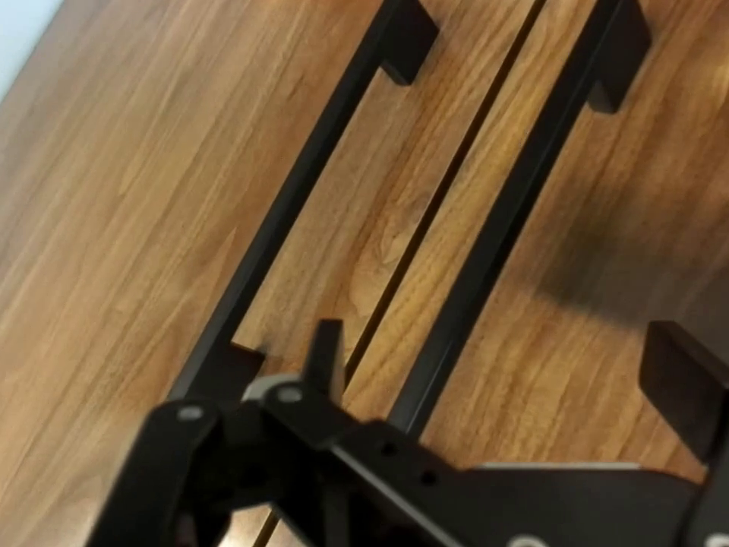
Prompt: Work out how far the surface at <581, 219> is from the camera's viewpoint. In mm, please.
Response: roughly 202mm

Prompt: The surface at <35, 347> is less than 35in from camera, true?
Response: yes

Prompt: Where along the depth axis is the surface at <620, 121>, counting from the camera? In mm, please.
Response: roughly 207mm

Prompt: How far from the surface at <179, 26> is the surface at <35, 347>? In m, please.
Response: roughly 0.264m

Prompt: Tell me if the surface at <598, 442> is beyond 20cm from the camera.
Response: no

